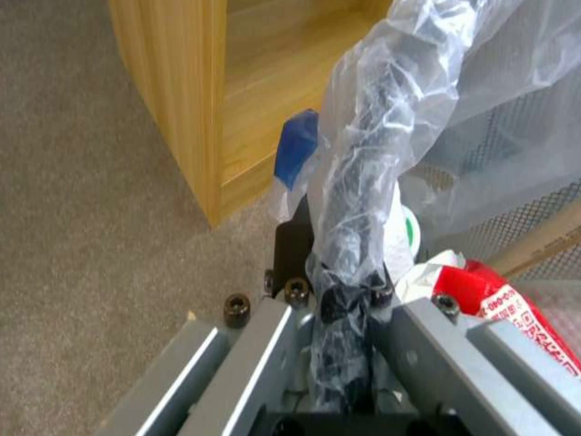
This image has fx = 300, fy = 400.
The spot at pixel (32, 35) and the spot at pixel (230, 419): which one is nearer to the camera?
[1] the spot at pixel (32, 35)
[2] the spot at pixel (230, 419)

[2] the spot at pixel (230, 419)

Is the distance from the camera to the spot at pixel (382, 54) greater than the distance to the spot at pixel (263, 342)?
[1] Yes
[2] No

[1] Yes

What's nearer the camera in this picture, the spot at pixel (237, 389) or the spot at pixel (96, 365)?
[1] the spot at pixel (237, 389)
[2] the spot at pixel (96, 365)

[1] the spot at pixel (237, 389)

What distance separates the spot at pixel (208, 400) from the camera?
[1] 14 cm
[2] 28 cm
[3] 3 cm
[4] 7 cm

[4] 7 cm

how far is the spot at pixel (32, 35) from the spot at pixel (382, 54) in real life
[1] 22 cm
[2] 42 cm
[3] 11 cm
[4] 81 cm

[4] 81 cm

